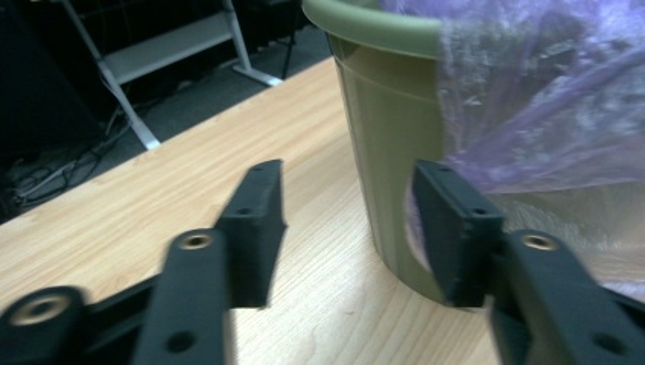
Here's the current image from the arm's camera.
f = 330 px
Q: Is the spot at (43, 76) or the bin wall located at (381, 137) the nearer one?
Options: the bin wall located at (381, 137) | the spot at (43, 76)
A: the bin wall located at (381, 137)
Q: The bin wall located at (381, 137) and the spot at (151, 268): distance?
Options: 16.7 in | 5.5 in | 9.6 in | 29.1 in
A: 9.6 in
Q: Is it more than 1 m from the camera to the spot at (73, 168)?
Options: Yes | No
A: Yes
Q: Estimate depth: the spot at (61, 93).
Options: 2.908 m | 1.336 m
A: 1.336 m
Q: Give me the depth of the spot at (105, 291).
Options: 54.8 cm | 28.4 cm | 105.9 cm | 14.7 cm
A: 28.4 cm
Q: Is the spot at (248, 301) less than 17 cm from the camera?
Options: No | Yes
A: Yes
